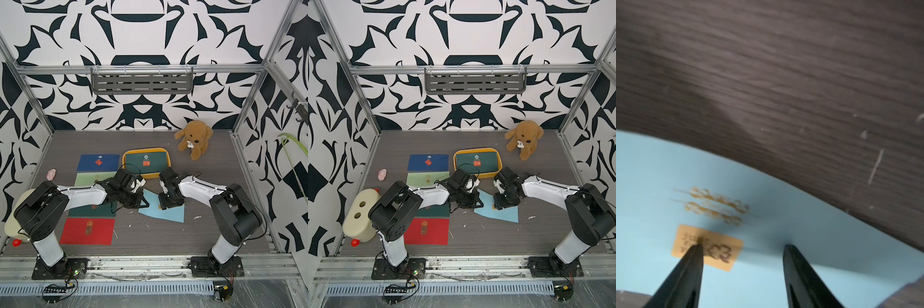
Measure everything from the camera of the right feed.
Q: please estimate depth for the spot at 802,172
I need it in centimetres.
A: 8.9 cm
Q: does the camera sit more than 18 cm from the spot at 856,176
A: No
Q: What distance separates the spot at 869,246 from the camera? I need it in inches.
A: 3.9 in
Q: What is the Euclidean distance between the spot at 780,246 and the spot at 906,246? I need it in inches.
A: 2.5 in
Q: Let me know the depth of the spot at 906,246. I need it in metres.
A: 0.097 m
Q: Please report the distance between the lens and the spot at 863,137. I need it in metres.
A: 0.082 m
